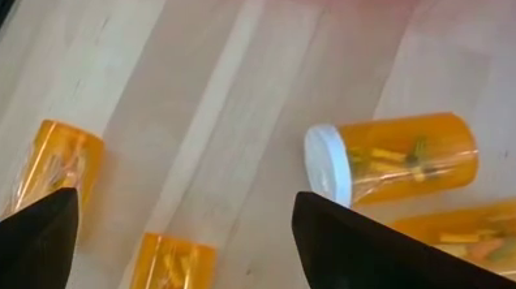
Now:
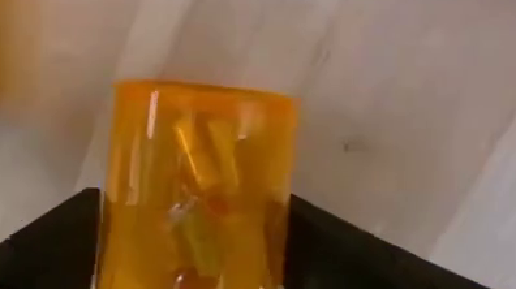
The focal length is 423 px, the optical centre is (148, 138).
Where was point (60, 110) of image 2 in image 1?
[115, 247]
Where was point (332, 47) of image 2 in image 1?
[239, 225]
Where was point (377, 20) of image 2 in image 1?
[257, 215]
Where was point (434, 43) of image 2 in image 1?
[281, 226]
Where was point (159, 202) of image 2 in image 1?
[160, 282]
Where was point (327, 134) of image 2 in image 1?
[239, 266]
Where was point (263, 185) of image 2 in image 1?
[203, 279]
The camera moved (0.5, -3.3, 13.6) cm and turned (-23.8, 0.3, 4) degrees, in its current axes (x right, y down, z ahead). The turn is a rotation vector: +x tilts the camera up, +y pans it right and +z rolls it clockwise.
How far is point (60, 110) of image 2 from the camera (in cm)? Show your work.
In image 1: (115, 247)
Lens distortion: small
Without the rotation = (115, 247) rotated by (23.8, -0.3, -4) degrees = (115, 71)
Disparity in x = 115 - 60 = 55 px
Pixels from centre = 115 - 148 = -33 px
Depth = (focal length * move right - pixels from centre * move ahead) / disparity = (423 * 0.5 - (-33) * 13.6) / 55 = (211.5 - (-448.8)) / 55 = 660.3 / 55 = 12.0 cm
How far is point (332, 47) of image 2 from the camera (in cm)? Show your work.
In image 1: (239, 225)
Lens distortion: small
Without the rotation = (239, 225) rotated by (23.8, -0.3, -4) degrees = (237, 40)
Disparity in x = 237 - 332 = -95 px
Pixels from centre = 237 - 148 = 89 px
Depth = (focal length * move right - pixels from centre * move ahead) / disparity = (423 * 0.5 - 89 * 13.6) / (-95) = (211.5 - 1210.4) / (-95) = -998.9 / (-95) = 10.5 cm
